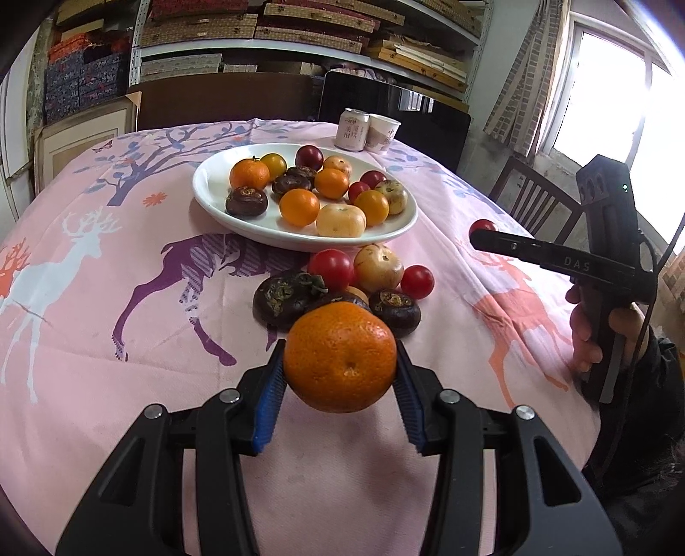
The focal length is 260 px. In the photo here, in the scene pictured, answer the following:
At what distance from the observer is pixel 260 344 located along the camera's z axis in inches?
6.29

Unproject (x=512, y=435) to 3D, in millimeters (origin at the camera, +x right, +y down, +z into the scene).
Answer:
(52, 46, 56)

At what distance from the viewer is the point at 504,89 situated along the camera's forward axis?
102.0 centimetres

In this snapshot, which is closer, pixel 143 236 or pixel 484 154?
pixel 143 236

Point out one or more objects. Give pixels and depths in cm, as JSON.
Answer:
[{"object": "wooden chair", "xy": [531, 200], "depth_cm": 75.2}, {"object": "paper cup", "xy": [382, 133], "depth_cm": 50.4}, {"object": "orange mandarin", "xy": [340, 357], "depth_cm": 9.1}, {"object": "drink can", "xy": [351, 128], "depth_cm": 48.4}, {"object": "white plate", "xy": [213, 188], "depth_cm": 26.0}]

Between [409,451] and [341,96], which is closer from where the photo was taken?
[409,451]

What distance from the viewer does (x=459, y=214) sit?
36.9 centimetres

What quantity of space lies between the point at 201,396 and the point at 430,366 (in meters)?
0.148

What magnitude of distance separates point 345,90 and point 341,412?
1316mm

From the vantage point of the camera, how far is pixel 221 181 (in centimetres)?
27.6

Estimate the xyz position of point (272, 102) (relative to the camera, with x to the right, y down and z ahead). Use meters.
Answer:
(-0.310, -0.840, 1.001)

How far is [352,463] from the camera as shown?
11.4 centimetres

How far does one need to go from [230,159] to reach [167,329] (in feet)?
0.806

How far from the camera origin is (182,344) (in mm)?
145

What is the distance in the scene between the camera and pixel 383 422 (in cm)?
13.5

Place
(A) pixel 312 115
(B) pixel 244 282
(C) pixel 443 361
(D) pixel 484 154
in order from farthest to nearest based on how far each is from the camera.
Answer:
(D) pixel 484 154, (A) pixel 312 115, (B) pixel 244 282, (C) pixel 443 361

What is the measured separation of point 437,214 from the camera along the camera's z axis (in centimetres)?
35.3
